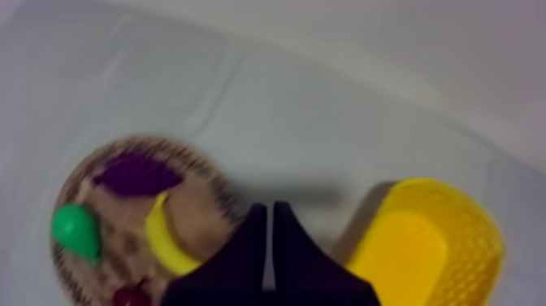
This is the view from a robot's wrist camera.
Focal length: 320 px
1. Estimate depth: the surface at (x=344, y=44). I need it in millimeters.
Approx. 452mm.
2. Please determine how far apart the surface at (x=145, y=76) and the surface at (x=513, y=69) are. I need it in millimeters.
Approx. 563mm.
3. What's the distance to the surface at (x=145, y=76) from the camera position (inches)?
Approx. 19in.
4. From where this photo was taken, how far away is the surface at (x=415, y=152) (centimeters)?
Approx. 45cm.
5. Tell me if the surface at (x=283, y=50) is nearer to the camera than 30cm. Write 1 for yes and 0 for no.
0
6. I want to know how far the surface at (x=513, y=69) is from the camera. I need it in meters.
Approx. 0.34m.
